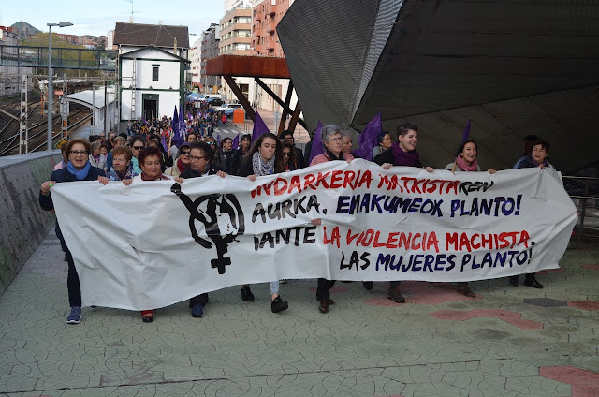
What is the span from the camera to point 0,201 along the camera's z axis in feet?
27.4

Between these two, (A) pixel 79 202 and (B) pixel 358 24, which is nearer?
(A) pixel 79 202

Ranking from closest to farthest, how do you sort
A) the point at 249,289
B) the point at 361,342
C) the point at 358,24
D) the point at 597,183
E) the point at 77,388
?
1. the point at 77,388
2. the point at 361,342
3. the point at 249,289
4. the point at 358,24
5. the point at 597,183

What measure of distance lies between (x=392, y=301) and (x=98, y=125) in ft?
146

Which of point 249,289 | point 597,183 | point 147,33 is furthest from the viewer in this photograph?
point 147,33

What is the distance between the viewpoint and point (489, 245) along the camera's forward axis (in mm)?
8047

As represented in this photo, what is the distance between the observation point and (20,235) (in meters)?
9.16

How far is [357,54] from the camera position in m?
12.2

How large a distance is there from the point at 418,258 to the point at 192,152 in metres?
2.71

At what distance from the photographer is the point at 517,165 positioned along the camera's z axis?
28.9 feet

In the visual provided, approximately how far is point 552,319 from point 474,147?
84.7 inches

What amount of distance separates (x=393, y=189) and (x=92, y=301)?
3321 mm

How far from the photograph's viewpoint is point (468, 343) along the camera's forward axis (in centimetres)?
625

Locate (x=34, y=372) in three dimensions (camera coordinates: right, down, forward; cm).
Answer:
(-199, 130, 531)

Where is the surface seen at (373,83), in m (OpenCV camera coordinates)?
(1.24, -1.92, 11.83)

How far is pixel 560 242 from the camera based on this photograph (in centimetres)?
848

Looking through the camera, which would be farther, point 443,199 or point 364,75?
point 364,75

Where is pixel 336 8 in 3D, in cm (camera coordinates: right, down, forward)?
(64, -327, 1221)

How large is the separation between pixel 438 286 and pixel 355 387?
11.6 ft

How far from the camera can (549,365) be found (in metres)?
5.71

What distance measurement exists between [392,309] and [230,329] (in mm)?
1809

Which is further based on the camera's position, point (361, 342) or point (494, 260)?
point (494, 260)

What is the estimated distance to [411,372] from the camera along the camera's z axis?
5.50m
